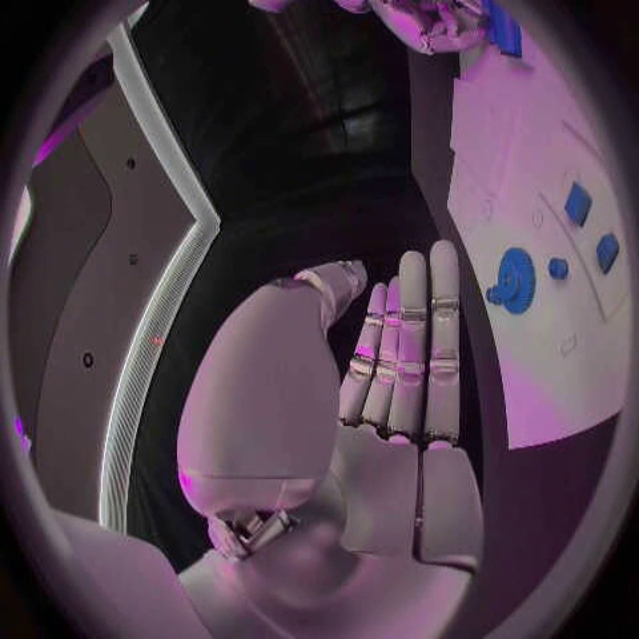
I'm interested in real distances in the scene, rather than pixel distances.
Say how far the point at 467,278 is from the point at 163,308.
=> 1713 mm
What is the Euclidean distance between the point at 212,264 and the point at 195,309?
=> 311 mm
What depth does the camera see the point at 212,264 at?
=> 1212 mm
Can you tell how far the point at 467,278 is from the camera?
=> 280 mm
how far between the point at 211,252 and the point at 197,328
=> 589 mm
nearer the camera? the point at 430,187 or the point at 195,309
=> the point at 430,187
